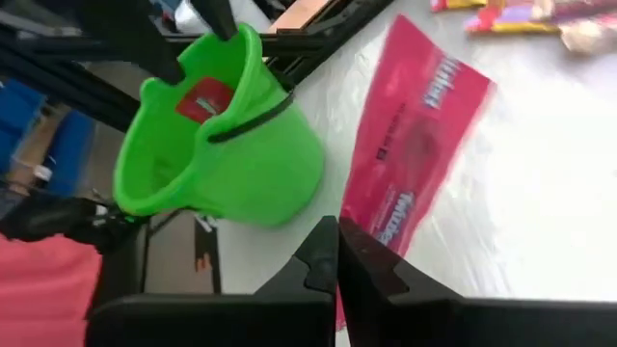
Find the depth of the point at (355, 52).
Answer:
14.0 inches
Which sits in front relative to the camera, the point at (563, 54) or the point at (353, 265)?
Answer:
the point at (353, 265)
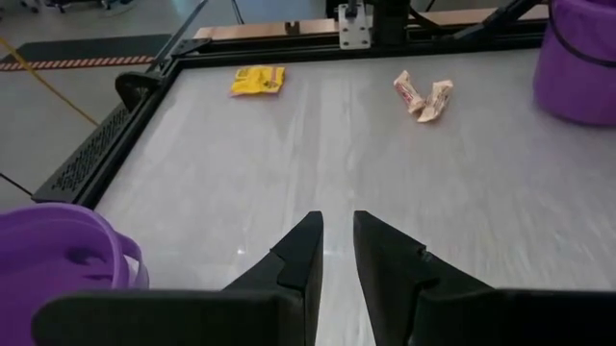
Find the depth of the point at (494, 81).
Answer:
17.2 inches
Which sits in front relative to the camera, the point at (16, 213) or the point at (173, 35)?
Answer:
the point at (16, 213)
